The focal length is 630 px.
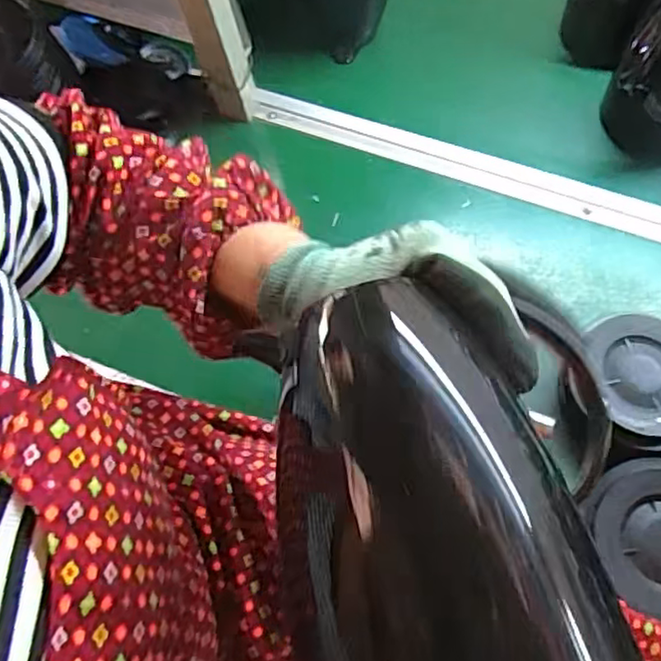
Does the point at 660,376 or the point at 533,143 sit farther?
the point at 533,143

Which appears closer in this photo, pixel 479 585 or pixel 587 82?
pixel 479 585

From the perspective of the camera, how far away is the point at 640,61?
54.0 cm

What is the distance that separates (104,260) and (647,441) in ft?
1.40

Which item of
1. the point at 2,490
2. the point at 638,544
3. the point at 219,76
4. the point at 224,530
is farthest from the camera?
the point at 219,76

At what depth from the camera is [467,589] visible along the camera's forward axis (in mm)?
279

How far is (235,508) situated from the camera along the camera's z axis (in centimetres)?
45.0

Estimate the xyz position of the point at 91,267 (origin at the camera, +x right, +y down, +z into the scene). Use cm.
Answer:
(-14.0, -4.0, 39.5)

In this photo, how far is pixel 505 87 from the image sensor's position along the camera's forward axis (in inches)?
28.88

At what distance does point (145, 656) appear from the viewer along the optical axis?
313 millimetres

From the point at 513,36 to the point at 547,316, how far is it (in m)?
0.56

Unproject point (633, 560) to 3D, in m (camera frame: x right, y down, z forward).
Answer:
(0.234, 0.175, 0.485)

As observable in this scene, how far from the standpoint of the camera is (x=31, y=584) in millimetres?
271

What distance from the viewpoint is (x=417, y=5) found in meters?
0.72

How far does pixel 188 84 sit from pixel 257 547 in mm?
535

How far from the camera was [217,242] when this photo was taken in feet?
1.17

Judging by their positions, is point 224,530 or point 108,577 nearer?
point 108,577

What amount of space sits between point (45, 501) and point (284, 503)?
0.10m

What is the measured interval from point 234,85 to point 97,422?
0.49 m

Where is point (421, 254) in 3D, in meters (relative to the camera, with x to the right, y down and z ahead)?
(0.045, -0.038, 0.303)

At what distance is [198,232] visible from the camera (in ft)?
1.13

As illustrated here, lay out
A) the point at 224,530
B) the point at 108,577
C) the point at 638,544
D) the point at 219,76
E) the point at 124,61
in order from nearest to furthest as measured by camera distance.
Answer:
the point at 108,577 < the point at 224,530 < the point at 638,544 < the point at 219,76 < the point at 124,61

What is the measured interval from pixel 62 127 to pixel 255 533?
0.29 m
